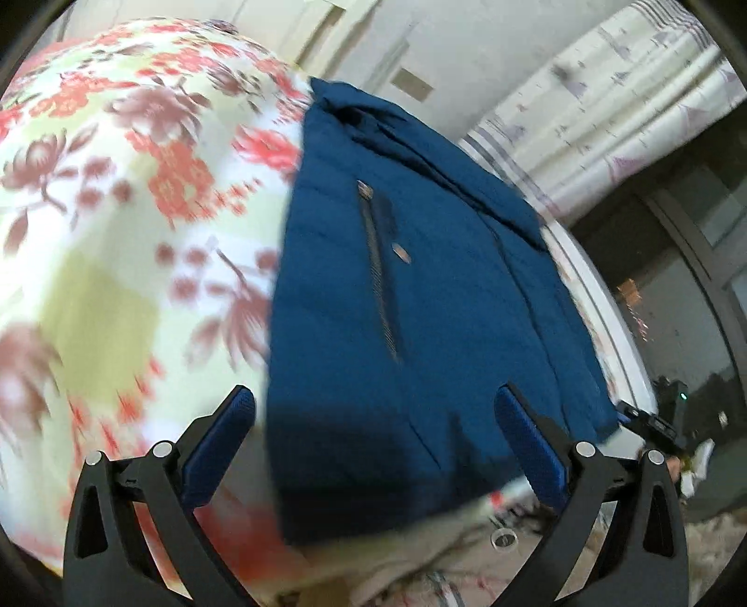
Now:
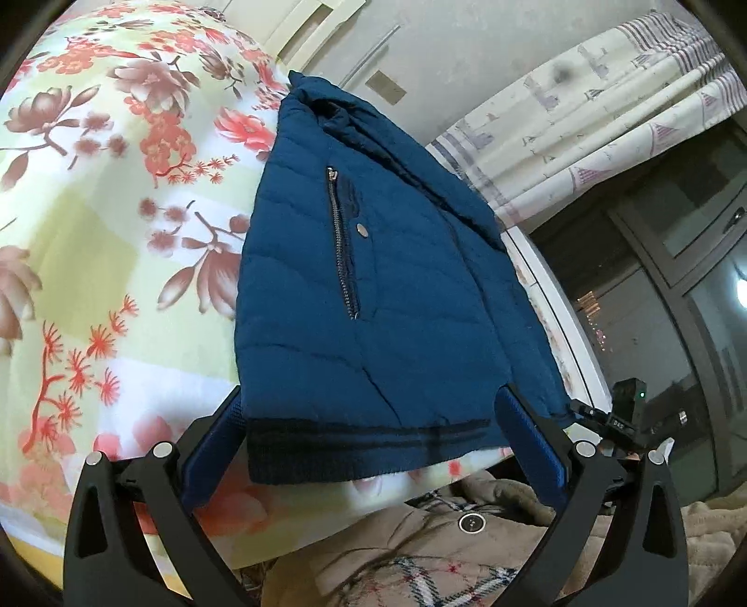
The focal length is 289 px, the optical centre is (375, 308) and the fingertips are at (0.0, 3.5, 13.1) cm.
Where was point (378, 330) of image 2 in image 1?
[420, 369]
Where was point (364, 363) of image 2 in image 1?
[405, 409]
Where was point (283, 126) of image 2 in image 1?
[308, 140]
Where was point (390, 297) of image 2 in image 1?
[433, 328]
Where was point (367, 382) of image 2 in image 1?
[408, 432]
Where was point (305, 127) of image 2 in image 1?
[332, 140]
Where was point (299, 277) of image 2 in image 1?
[335, 317]
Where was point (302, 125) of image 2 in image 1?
[328, 139]
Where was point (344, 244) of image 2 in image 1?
[383, 272]
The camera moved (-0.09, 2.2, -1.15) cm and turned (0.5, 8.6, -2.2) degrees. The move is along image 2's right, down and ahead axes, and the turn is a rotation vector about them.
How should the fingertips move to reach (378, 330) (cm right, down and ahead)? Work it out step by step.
In image 1: (420, 369)
Lens distortion: small
Without the rotation = (420, 369) rotated by (-0.5, -8.6, 2.2) degrees = (374, 372)
Parallax in y = 372 - 330 = 42 px
Pixels from centre = 372 - 308 = 64 px
Depth = (focal length · move down - pixels from centre · move ahead) / parallax = (289 · 2.2 - 64 · (-1.15)) / 42 = (635.8 - (-73.6)) / 42 = 709.4 / 42 = 16.9 cm
Right of the camera = (x - centre x) · depth / focal length = (378 - 375) · 16.9 / 289 = 0.2 cm
Down from the camera = (y - centre y) · depth / focal length = (330 - 308) · 16.9 / 289 = 1.3 cm
Offset = (right, down, depth) - fingertips = (0.2, 1.3, 16.9) - (0.0, 3.5, 13.1) = (0.2, -2.2, 3.8) cm
Would the fingertips close on that exact spot? no
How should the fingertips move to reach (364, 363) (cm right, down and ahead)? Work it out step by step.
In image 1: (405, 409)
Lens distortion: too large to triangulate
Estimated depth ≈ 14.5 cm
Right of the camera = (x - centre x) · depth / focal length = (364 - 375) · 14.5 / 289 = -0.6 cm
Down from the camera = (y - centre y) · depth / focal length = (363 - 308) · 14.5 / 289 = 2.8 cm
Offset = (right, down, depth) - fingertips = (-0.6, 2.8, 14.5) - (0.0, 3.5, 13.1) = (-0.6, -0.7, 1.4) cm
Would the fingertips close on that exact spot? no
